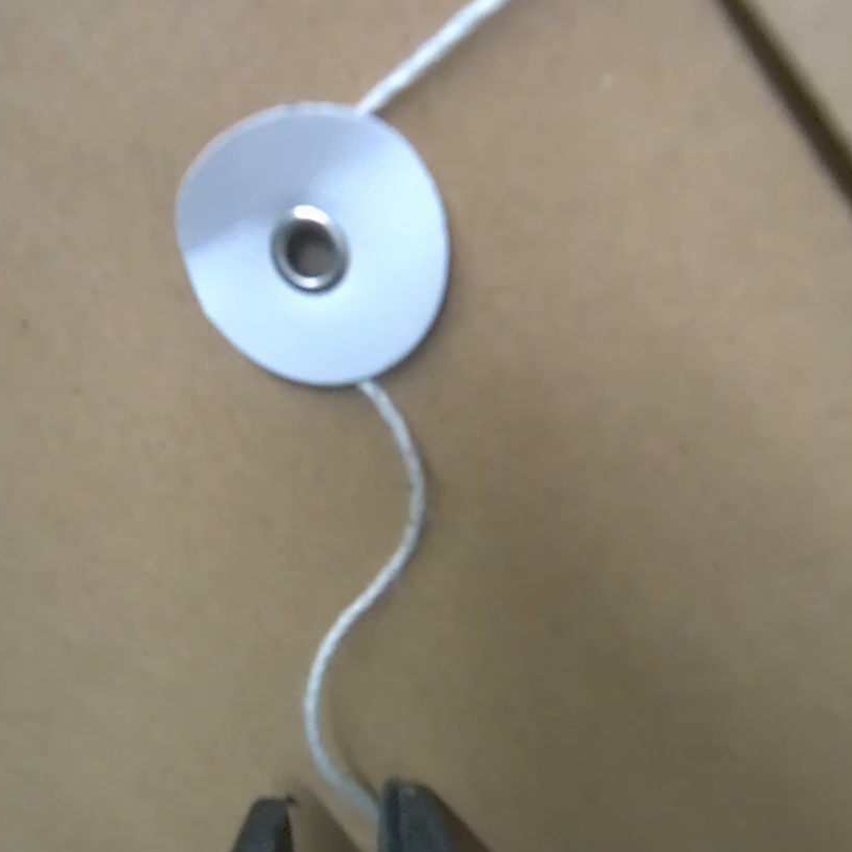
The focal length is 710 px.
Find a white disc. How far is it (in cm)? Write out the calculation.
Pixel: (311, 181)
Opposite edges: (192, 285), (441, 204)
Size in pixels = sqrt((441 - 192)^2 + (285 - 204)^2) = 262 px
Actual size ≈ 2.6 cm
Depth = focal length * actual size / size in pixels = 710 * 2.6 / 262 = 7.0 cm
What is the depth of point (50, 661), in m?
0.103
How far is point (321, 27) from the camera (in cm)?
6.1
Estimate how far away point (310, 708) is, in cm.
9.0
